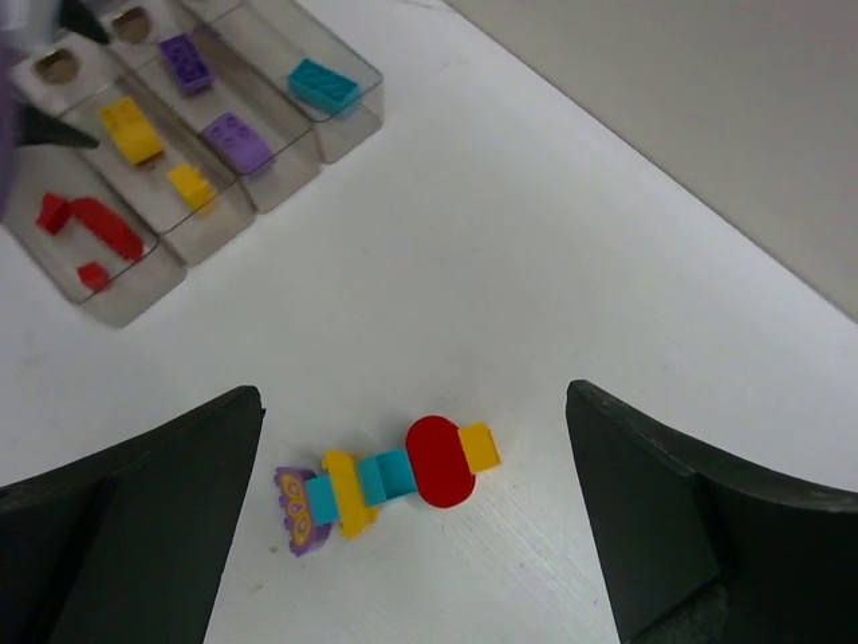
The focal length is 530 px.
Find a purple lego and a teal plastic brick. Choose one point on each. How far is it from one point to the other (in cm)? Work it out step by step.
Purple lego: pixel (192, 74), depth: about 50.4 cm
Teal plastic brick: pixel (317, 86), depth: about 50.8 cm
Gap in the image plane: about 12.0 cm
Depth gap = 50.8 - 50.4 = 0.4 cm
Distance = sqrt(gap in the image plane^2 + depth gap^2) = sqrt(12.0^2 + 0.4^2) = 12.0 cm
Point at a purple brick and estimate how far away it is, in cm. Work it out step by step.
Location: (228, 133)
Edge pixels: (216, 121), (261, 167)
Apparent span = sqrt((261 - 216)^2 + (167 - 121)^2) = 64 px
Real span: about 5.6 cm
Depth = focal length * real span / apparent span = 530 * 5.6 / 64 = 46.4 cm
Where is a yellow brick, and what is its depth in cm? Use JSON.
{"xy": [189, 181], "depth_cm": 45.2}
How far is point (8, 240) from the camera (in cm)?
46.1
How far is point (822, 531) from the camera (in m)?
0.05
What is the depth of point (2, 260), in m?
0.45
